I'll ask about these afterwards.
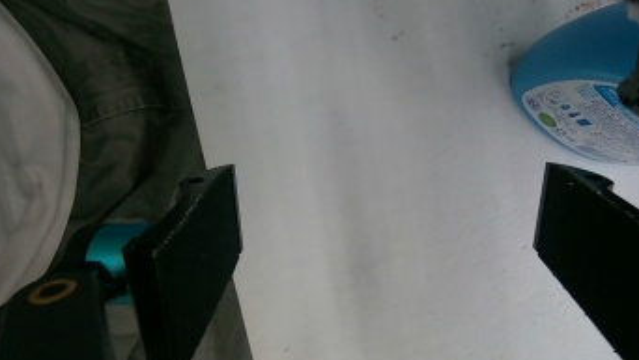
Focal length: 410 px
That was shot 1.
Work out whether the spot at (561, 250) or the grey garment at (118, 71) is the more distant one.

The grey garment at (118, 71).

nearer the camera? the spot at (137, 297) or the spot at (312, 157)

The spot at (137, 297).

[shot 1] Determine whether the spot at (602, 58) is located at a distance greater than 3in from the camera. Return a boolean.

True

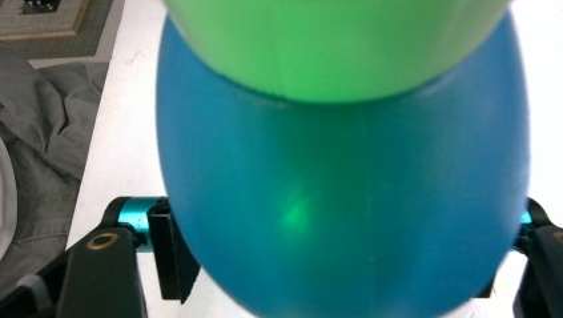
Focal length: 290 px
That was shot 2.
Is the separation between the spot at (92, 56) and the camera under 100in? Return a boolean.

True

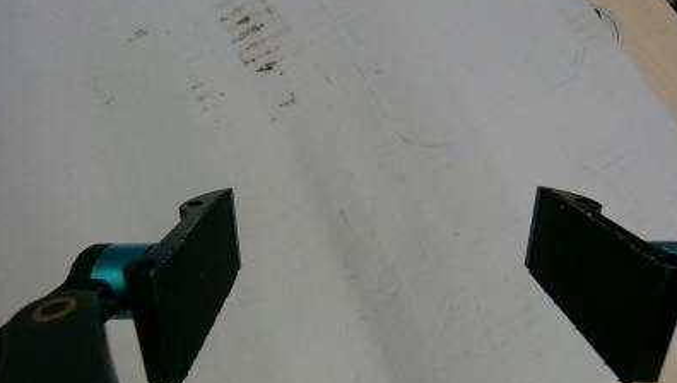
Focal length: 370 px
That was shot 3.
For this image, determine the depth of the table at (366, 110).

11.0in.

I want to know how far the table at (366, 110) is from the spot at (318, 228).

3.8in.

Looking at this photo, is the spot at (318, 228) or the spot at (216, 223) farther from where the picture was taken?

The spot at (318, 228).

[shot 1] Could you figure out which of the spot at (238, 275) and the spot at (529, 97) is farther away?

The spot at (238, 275).

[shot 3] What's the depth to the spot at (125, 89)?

10.9in.

